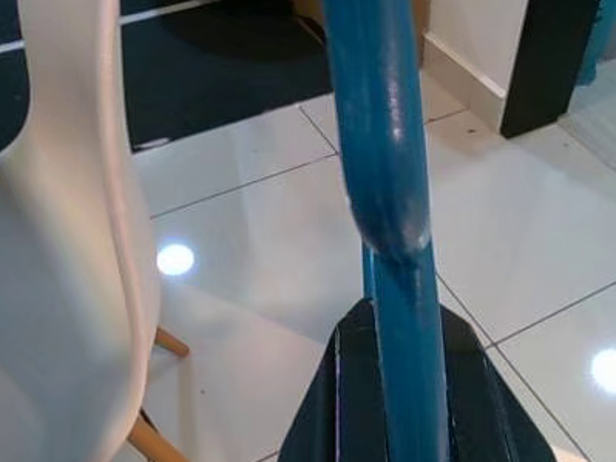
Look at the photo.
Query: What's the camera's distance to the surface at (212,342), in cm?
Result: about 104.4 cm
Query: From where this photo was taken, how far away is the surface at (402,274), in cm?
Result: about 6.4 cm
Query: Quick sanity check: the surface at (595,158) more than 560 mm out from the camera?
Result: yes
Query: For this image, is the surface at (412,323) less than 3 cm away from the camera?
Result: no
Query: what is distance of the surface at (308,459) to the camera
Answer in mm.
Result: about 71 mm
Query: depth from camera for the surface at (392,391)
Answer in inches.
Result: about 2.6 in
